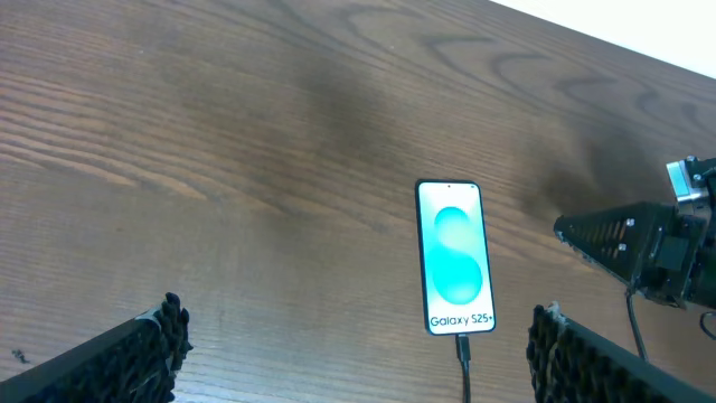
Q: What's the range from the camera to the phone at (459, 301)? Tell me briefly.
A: From the lens, the phone at (459, 301) is about 36.8 cm away.
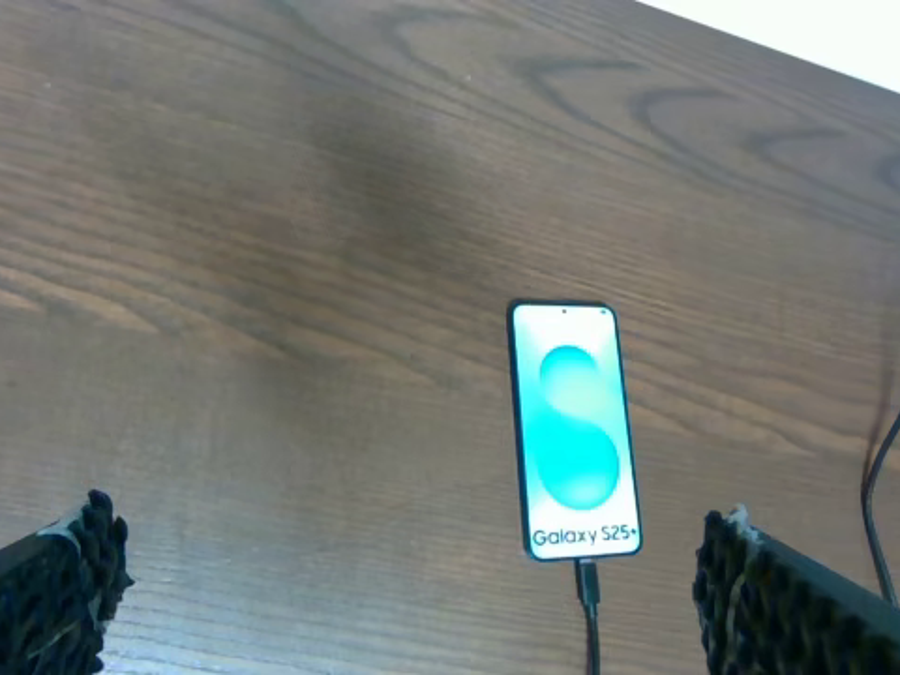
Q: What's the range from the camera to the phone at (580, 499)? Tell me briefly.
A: From the lens, the phone at (580, 499) is about 36.8 cm away.
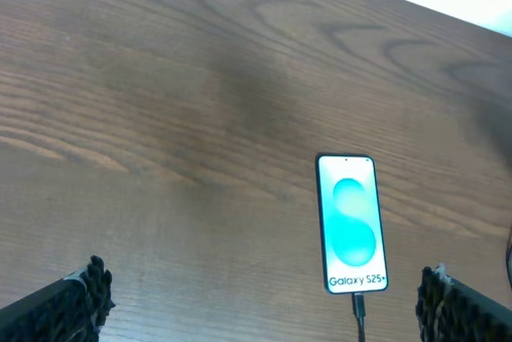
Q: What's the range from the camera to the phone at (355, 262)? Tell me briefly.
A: From the lens, the phone at (355, 262) is about 36.8 cm away.
